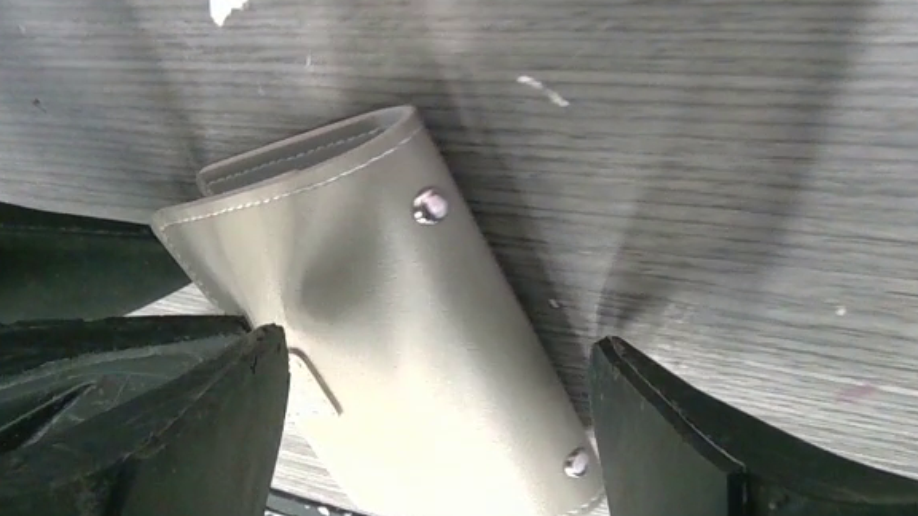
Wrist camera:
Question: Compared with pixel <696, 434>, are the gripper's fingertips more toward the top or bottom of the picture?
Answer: Top

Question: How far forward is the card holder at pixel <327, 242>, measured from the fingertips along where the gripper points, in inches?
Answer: 0.3 inches

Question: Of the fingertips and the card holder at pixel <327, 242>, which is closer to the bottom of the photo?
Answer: The fingertips

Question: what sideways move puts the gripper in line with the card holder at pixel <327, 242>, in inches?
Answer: Left 0.8 inches

